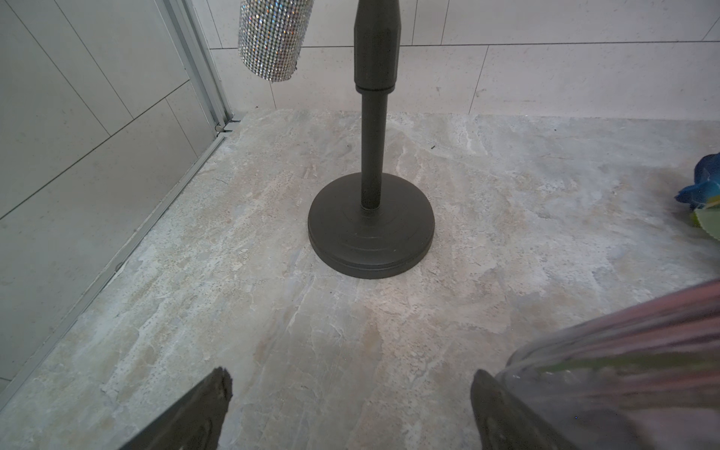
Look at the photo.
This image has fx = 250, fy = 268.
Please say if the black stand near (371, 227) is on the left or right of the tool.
Should be right.
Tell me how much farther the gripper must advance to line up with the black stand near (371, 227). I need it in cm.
About 12.8 cm, forward only.
